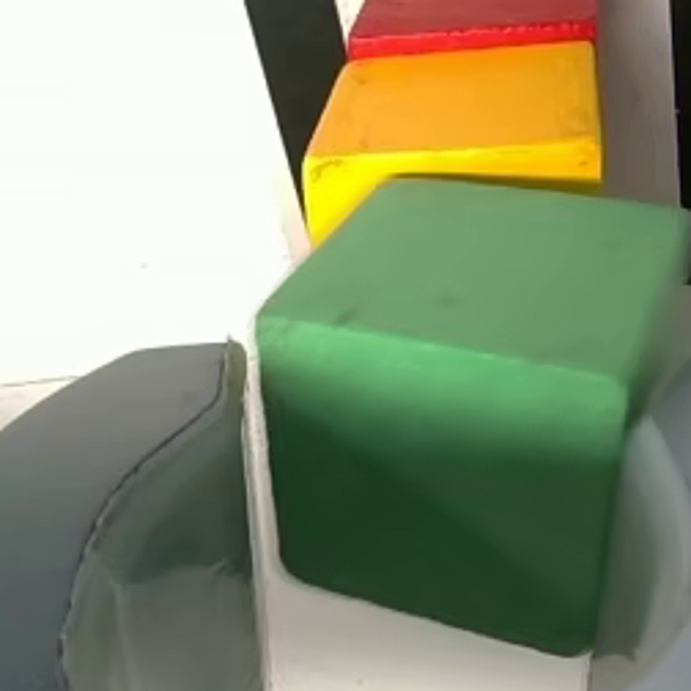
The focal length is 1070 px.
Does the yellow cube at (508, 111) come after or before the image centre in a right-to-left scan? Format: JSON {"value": "before"}
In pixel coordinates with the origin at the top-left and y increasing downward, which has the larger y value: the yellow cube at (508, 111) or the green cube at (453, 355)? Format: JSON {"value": "the green cube"}
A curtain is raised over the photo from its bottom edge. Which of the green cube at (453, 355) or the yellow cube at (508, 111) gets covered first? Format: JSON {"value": "the green cube"}
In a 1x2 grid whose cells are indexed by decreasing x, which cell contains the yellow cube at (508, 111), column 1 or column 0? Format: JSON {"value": "column 0"}
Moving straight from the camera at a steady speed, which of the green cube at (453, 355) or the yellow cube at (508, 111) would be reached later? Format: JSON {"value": "the yellow cube"}
